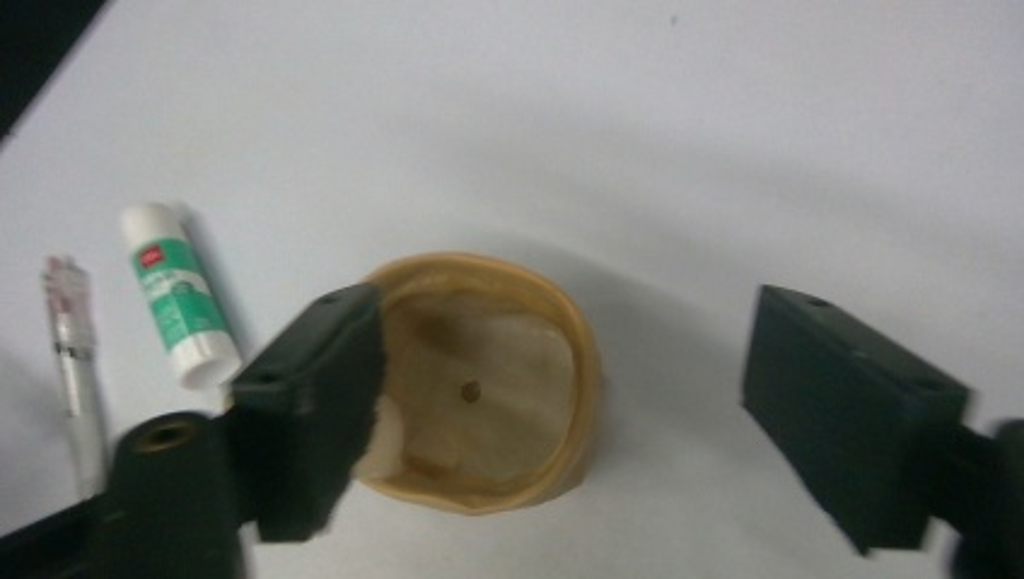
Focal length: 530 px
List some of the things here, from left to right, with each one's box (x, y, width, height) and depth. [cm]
white pen: [43, 258, 63, 241], 27.0 cm
green white glue stick: [121, 203, 121, 188], 22.0 cm

